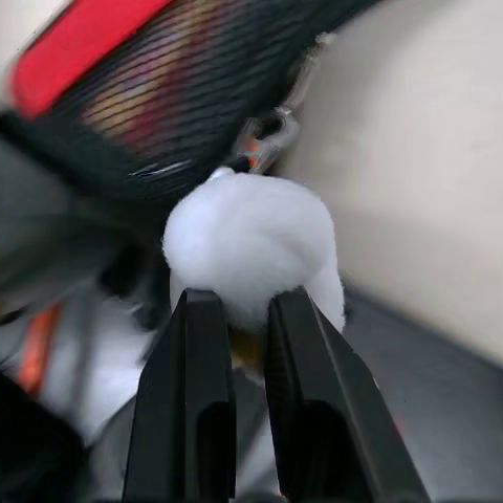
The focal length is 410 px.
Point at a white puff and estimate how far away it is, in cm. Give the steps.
Position in the image: (249, 246)
Edges: (162, 248), (336, 253)
Span in pixels = sqrt((336 - 162)**2 + (253 - 248)**2) = 174 px
Real span ~ 3.9 cm
Depth = focal length * real span / span in pixels = 410 * 3.9 / 174 = 9.2 cm
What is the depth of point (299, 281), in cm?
8.3
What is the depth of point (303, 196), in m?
0.093
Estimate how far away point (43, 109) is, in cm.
16.9
